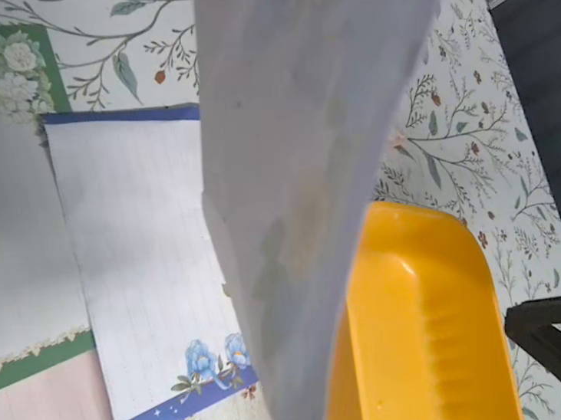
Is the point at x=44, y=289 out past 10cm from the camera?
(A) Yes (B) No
(A) Yes

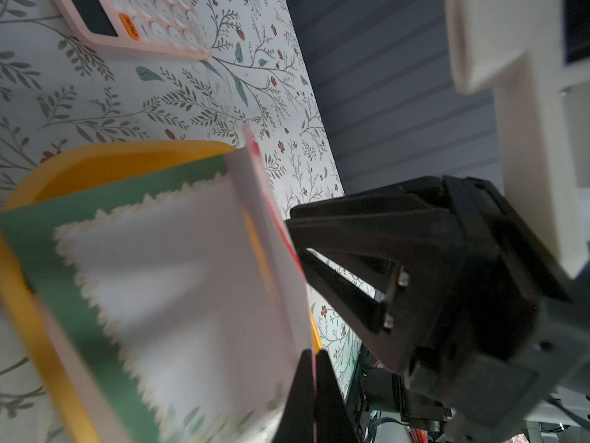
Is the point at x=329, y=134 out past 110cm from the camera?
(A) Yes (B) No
(B) No

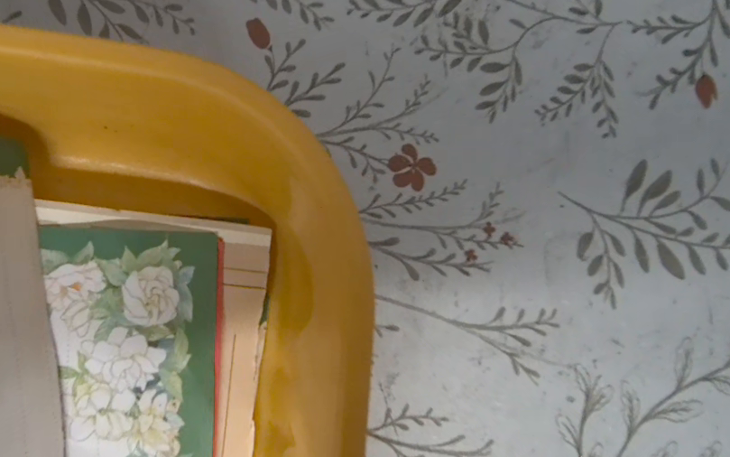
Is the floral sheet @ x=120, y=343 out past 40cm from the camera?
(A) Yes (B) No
(B) No

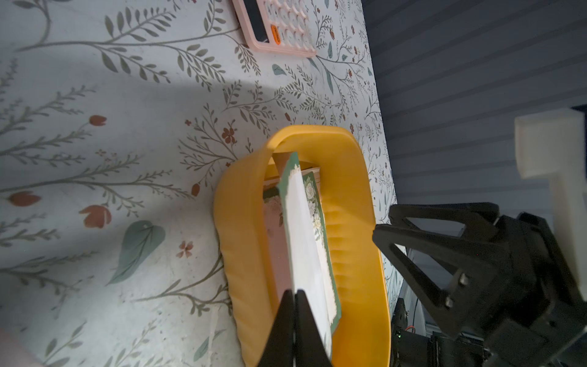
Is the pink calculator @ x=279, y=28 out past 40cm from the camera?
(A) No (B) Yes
(A) No

